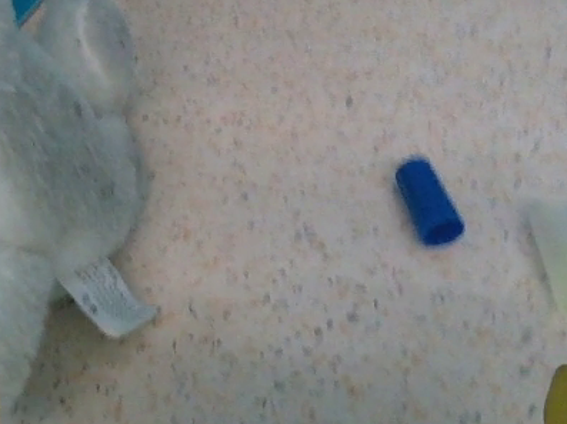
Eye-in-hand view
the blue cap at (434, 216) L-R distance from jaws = right by 5.8 cm
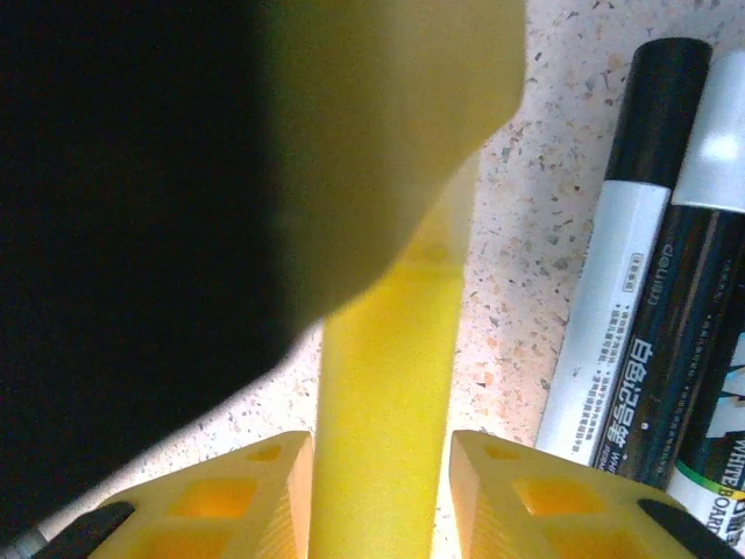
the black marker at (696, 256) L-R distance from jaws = right by 6.8 cm
